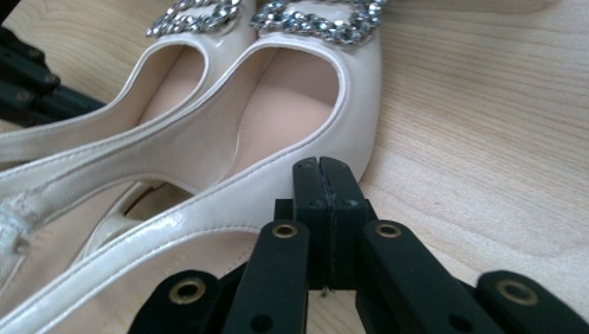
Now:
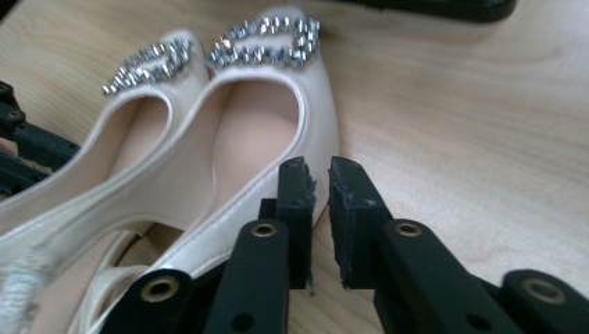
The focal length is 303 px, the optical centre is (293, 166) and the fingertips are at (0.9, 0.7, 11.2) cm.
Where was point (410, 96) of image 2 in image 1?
[464, 74]
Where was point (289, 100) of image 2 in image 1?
[331, 81]
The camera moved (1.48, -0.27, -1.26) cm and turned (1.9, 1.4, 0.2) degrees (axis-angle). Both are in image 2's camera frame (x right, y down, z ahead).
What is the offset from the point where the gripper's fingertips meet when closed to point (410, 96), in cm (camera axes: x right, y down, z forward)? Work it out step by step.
In image 1: (464, 74)
Lens distortion: small
With the camera's turn undone = (464, 74) rotated by (-1.9, -1.4, -0.2) degrees = (453, 85)
Disparity in x = 453 − 410 = 43 px
Pixels from centre = 453 − 293 = 160 px
Depth = (focal length × move right − pixels from centre × move ahead) ÷ disparity = (303 × 1.48 − 160 × (-1.26)) ÷ 43 = (448.44 − (-201.6)) ÷ 43 = 650.04 ÷ 43 = 15.1 cm
Right of the camera = (x − centre x) × depth ÷ focal length = (410 − 293) × 15.1 ÷ 303 = 5.8 cm
Down from the camera = (y − centre y) × depth ÷ focal length = (96 − 166) × 15.1 ÷ 303 = -3.5 cm
Offset = (right, down, depth) − fingertips = (5.8, -3.5, 15.1) − (0.9, 0.7, 11.2) = (4.9, -4.2, 3.9) cm
Is that point where the fingertips would close? no
